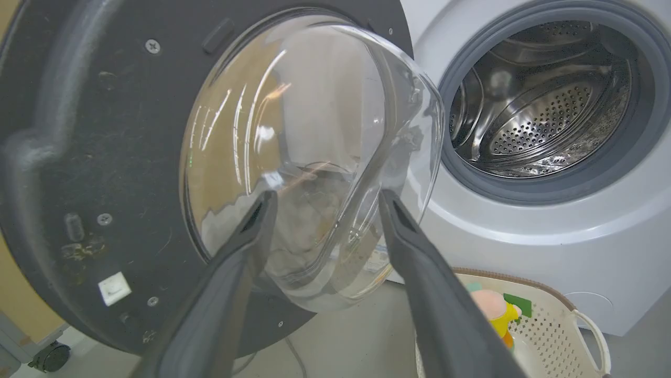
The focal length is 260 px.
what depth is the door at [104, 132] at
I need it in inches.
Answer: 5.6 in
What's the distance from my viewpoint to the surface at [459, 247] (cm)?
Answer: 55.0 cm
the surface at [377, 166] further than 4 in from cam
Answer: yes
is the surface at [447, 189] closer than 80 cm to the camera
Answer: yes
